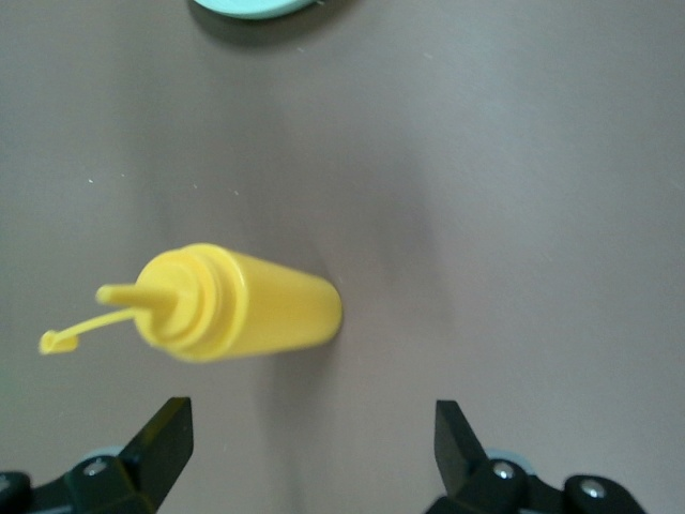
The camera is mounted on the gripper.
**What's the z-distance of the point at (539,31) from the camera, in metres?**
It's roughly 0.273 metres from the lens.

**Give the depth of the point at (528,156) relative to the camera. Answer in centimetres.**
The point at (528,156) sits about 26.4 centimetres away.

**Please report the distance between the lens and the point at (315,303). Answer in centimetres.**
Close to 23.4 centimetres.

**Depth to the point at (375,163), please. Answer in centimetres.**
The depth is 29.5 centimetres.

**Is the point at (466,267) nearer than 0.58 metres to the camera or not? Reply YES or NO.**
YES

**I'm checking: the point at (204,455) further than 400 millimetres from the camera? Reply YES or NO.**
NO

